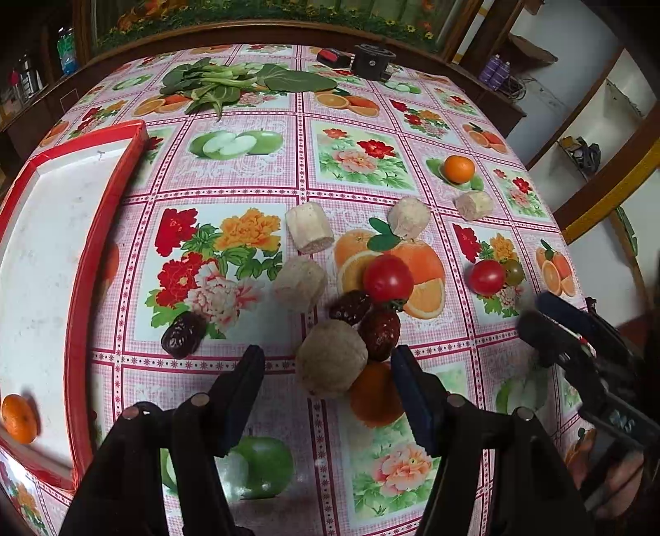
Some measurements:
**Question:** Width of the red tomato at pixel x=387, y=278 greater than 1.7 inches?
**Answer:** no

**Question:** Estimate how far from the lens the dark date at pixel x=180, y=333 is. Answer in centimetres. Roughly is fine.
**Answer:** 11 centimetres

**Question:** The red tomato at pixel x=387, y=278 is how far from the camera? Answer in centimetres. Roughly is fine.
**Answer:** 14 centimetres

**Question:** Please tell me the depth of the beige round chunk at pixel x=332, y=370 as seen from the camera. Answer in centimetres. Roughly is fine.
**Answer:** 11 centimetres

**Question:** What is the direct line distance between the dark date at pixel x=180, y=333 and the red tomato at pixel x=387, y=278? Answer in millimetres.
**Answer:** 115 millimetres

